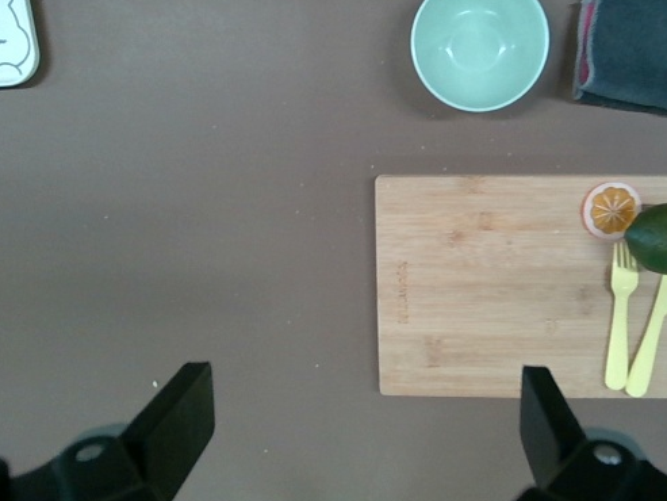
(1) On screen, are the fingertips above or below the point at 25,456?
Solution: Above.
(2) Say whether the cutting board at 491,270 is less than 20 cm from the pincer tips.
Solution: No.
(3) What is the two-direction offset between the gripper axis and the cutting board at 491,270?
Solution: Right 10.1 cm, down 6.7 cm.
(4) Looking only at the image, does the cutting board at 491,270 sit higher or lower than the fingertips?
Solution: Higher.
